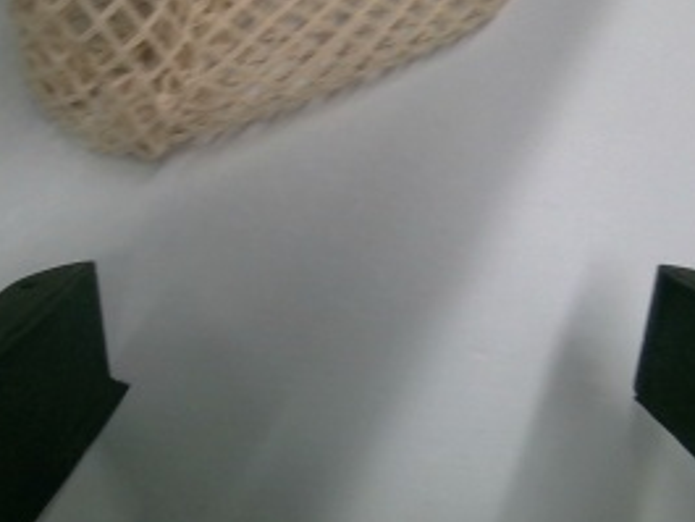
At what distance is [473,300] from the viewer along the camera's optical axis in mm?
111

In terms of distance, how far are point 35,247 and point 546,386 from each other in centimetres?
10.1

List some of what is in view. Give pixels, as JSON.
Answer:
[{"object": "mesh bag", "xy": [253, 32]}]

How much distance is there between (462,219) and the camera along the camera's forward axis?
11.8 cm

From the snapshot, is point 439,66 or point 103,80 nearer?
point 103,80

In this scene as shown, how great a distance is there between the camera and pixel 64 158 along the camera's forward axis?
11.7 centimetres

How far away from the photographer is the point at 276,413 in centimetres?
9.8

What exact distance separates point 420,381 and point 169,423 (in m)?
0.045

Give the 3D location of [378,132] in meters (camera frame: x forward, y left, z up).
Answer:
(0.126, -0.007, 0.028)

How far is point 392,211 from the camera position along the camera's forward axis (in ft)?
0.386

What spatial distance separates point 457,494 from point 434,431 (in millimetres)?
11

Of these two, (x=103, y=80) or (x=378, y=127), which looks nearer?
(x=103, y=80)

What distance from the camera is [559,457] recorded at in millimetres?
100

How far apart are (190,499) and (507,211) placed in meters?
0.082

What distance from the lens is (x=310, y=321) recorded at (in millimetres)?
106

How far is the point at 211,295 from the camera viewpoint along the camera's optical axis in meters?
0.107

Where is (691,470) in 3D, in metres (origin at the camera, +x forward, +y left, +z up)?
(0.091, -0.054, -0.033)
